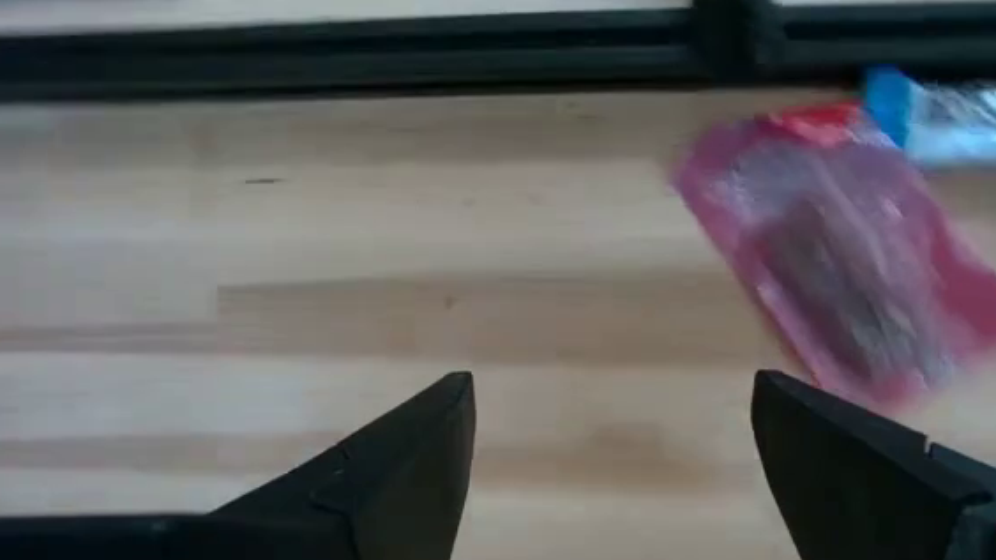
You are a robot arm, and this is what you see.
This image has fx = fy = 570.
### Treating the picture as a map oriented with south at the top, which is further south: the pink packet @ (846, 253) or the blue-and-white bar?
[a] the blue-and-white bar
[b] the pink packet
[a] the blue-and-white bar

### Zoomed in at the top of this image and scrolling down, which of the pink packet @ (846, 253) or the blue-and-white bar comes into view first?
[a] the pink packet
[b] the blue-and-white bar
[b] the blue-and-white bar

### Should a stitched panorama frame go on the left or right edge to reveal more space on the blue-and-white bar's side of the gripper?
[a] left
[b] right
[b] right

